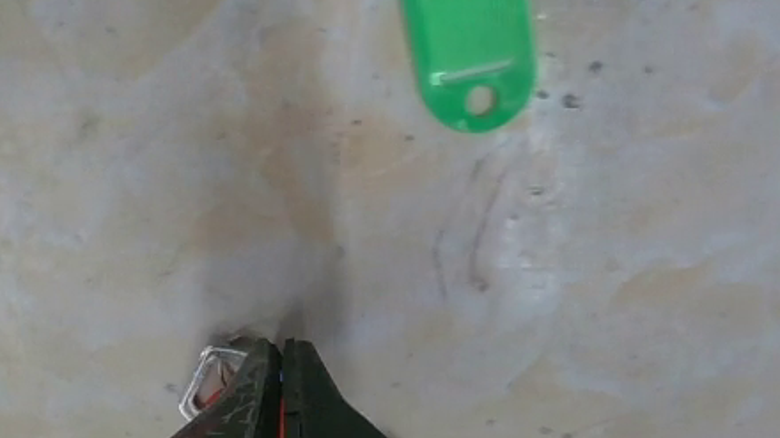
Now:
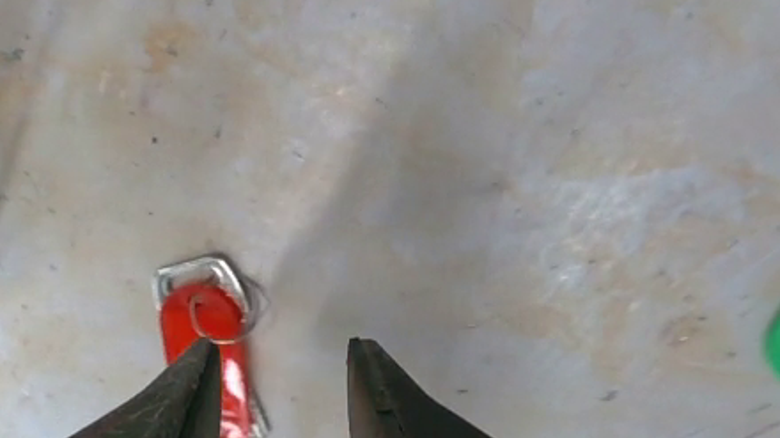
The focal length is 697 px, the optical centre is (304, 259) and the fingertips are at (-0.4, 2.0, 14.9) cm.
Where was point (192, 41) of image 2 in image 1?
out of view
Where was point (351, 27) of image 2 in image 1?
out of view
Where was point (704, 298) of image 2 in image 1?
[342, 103]
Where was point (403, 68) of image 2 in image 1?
out of view
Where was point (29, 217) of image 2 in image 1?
out of view
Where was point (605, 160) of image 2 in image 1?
[156, 36]
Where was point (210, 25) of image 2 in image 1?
out of view
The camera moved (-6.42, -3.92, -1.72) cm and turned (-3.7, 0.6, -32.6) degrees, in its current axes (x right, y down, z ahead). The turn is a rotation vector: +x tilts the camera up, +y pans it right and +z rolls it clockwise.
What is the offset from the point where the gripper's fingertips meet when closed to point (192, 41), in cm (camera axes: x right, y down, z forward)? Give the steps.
Same point in image 1: out of view, so can't triangulate
Estimated depth ≈ 16.0 cm
Right of the camera = (x - centre x) × depth / focal length = (192 - 304) × 16.0 / 697 = -2.6 cm
Down from the camera = (y - centre y) × depth / focal length = (41 - 259) × 16.0 / 697 = -5.0 cm
From the fingertips = (right, down, depth) - fingertips = (-2.6, -5.0, 16.0) - (-0.4, 2.0, 14.9) = (-2.2, -7.0, 1.1) cm
If I closed now, would that point be between the fingertips? no
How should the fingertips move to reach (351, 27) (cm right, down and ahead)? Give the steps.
Same point in image 1: out of view, so can't triangulate
Estimated depth ≈ 15.1 cm
Right of the camera = (x - centre x) × depth / focal length = (351 - 304) × 15.1 / 697 = 1.0 cm
Down from the camera = (y - centre y) × depth / focal length = (27 - 259) × 15.1 / 697 = -5.0 cm
From the fingertips = (right, down, depth) - fingertips = (1.0, -5.0, 15.1) - (-0.4, 2.0, 14.9) = (1.4, -7.0, 0.2) cm
If I closed now, would that point be between the fingertips? no
